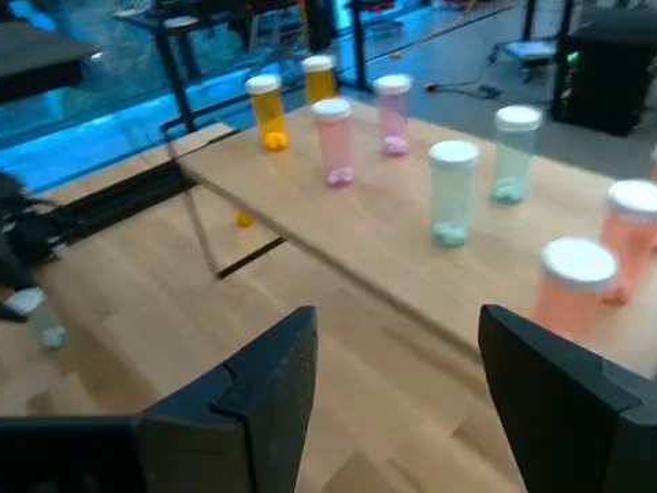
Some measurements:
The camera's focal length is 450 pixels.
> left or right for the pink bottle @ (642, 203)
Right
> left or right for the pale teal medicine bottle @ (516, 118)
Right
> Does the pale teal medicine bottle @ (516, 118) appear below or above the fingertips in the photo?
Above
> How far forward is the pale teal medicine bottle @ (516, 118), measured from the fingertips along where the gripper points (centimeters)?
Approximately 19.4 cm
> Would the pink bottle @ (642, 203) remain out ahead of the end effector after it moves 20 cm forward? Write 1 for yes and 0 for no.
0
